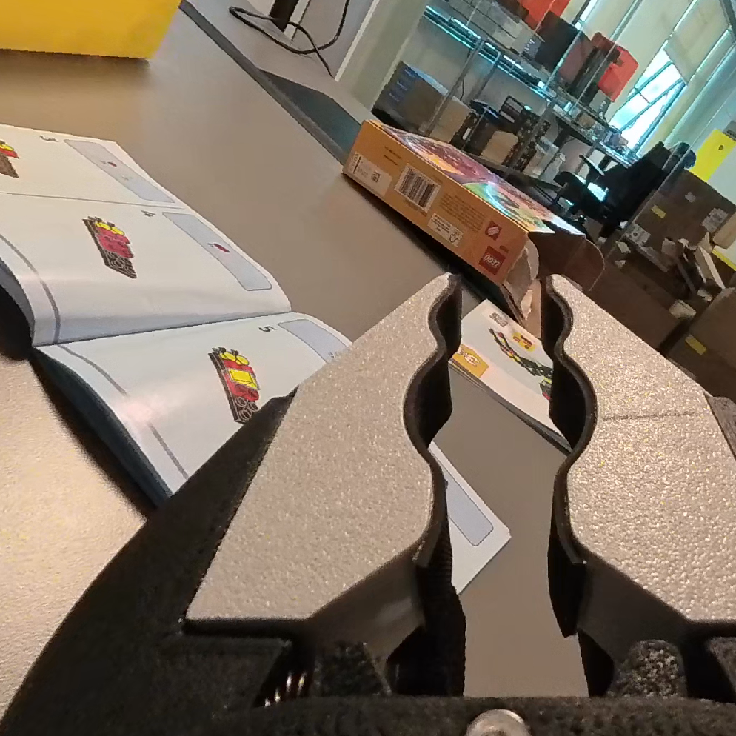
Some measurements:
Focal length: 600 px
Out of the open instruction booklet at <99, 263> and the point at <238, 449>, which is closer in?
The point at <238, 449> is in front.
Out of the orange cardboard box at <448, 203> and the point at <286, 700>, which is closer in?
The point at <286, 700> is in front.
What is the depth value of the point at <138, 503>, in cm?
Roughly 17.8 cm from the viewpoint.
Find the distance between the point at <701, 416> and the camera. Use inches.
It's 3.2 in away.
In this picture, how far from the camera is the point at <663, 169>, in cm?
354.9 cm, roughly.
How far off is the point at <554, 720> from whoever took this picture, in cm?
I'd estimate 5.1 cm.
